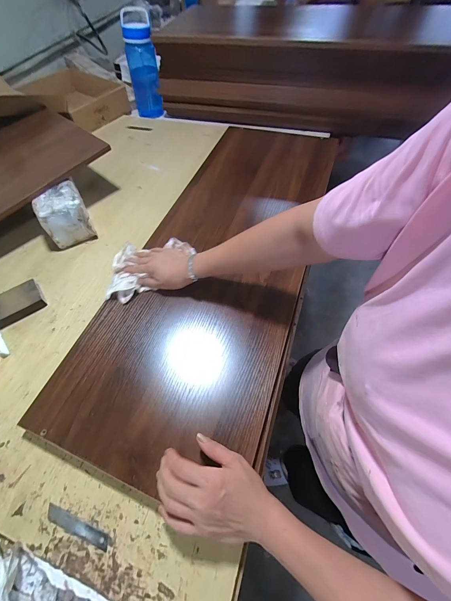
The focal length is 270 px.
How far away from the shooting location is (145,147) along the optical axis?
2.941 feet

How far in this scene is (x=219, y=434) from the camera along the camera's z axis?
0.402m

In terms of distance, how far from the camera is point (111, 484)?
38.6 centimetres

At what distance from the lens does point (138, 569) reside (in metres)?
0.339

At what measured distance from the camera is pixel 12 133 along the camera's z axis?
71.9 centimetres

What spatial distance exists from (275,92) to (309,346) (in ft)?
4.046

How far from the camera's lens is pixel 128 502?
0.376 m

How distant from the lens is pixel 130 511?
37.1 centimetres

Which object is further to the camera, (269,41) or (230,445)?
(269,41)

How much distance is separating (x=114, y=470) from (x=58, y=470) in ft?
0.340

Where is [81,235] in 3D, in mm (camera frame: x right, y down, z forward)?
(-354, -159, 635)

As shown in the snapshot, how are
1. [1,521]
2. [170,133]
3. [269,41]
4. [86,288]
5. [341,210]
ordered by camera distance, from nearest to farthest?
[341,210] → [1,521] → [86,288] → [269,41] → [170,133]

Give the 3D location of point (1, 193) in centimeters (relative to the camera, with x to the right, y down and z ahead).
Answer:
(-55.2, -26.3, 62.2)

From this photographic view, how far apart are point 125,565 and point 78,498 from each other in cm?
10.5

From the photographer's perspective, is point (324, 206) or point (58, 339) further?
point (58, 339)

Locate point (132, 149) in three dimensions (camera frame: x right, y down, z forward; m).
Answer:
(-0.314, -0.500, 0.873)

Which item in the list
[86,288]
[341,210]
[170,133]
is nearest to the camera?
[341,210]

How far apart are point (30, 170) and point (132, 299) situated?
46.9 cm

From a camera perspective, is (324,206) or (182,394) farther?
(182,394)

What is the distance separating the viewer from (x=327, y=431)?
0.392 m

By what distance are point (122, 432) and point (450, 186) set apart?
455mm

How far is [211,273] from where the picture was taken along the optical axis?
480 mm

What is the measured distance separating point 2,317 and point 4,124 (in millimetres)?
634
